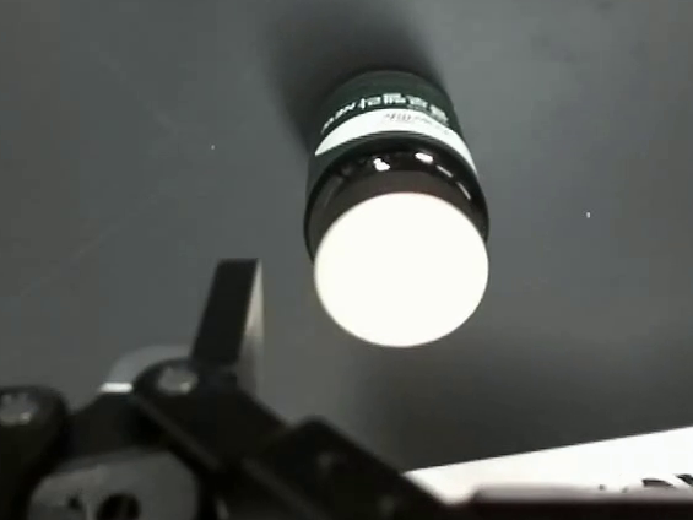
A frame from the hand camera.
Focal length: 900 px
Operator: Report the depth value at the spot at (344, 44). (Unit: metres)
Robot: That's 0.360 metres.
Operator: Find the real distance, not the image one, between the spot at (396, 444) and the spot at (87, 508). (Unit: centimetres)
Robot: Around 36.1 centimetres.
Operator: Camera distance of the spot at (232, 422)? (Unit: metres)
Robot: Depth: 0.107 metres.
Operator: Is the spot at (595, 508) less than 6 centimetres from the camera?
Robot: no
